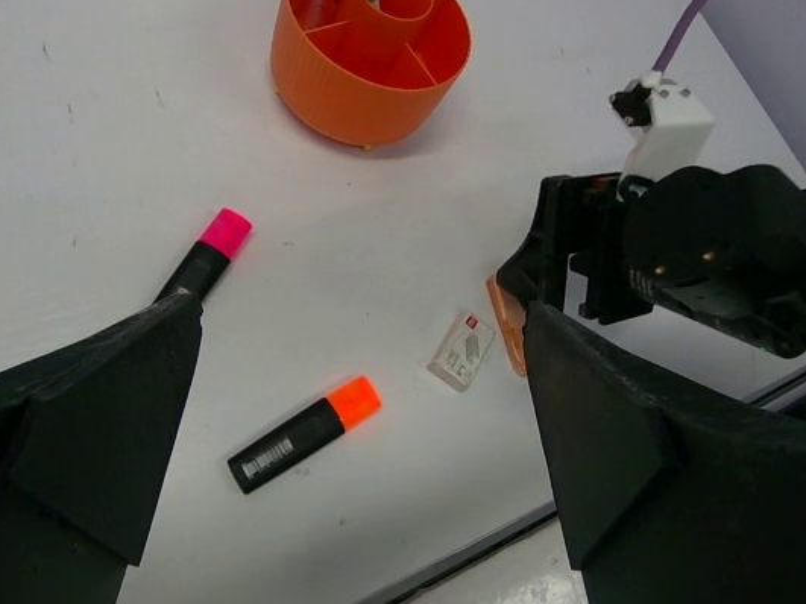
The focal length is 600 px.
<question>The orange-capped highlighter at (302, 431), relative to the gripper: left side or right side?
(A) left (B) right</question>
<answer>A</answer>
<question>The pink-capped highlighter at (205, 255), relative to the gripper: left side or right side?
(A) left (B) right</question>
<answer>A</answer>
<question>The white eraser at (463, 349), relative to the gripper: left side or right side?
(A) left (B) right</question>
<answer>B</answer>
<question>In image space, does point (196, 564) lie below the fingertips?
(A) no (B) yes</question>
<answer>B</answer>
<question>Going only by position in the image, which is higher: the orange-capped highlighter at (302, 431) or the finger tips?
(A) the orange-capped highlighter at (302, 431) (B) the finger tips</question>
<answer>B</answer>
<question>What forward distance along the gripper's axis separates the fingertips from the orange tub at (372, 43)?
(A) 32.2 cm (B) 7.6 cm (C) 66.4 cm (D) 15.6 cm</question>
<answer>A</answer>
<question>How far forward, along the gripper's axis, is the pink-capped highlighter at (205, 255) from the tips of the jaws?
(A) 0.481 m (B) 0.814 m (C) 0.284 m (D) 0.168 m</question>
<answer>D</answer>
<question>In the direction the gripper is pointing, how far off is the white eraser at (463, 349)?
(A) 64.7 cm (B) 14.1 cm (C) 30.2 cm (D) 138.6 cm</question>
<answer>B</answer>
